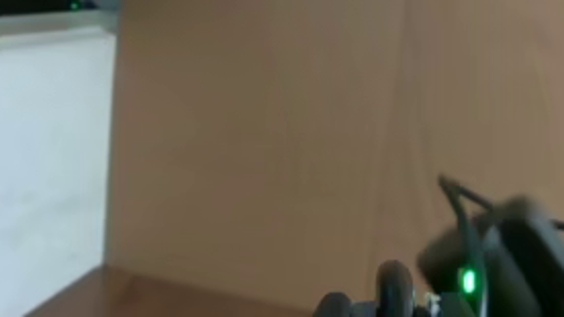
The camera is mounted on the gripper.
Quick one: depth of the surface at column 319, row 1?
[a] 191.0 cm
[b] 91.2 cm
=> b
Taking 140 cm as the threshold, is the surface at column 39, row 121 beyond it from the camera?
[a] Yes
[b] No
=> b
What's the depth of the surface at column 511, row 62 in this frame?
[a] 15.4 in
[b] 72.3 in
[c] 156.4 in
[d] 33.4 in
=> d
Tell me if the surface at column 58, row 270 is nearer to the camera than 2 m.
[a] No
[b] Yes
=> b
